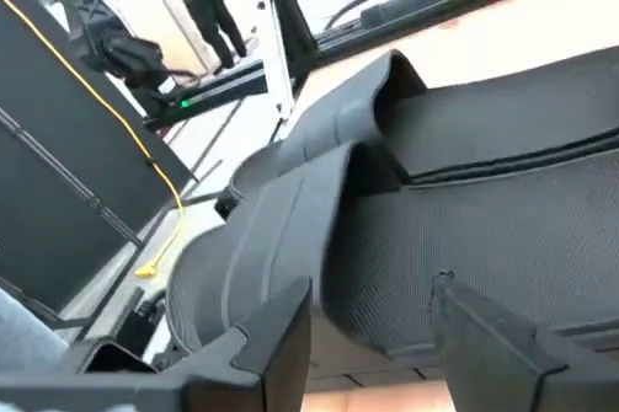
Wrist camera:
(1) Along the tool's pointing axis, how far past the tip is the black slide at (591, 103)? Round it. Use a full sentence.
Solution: Looking down the gripper's axis, the fingertips are behind the black slide at (591, 103) by 5 inches.
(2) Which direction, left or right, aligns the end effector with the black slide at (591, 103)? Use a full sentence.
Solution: The side of the gripper that the black slide at (591, 103) is on is the right.
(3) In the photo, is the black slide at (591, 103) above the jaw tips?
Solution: Yes.
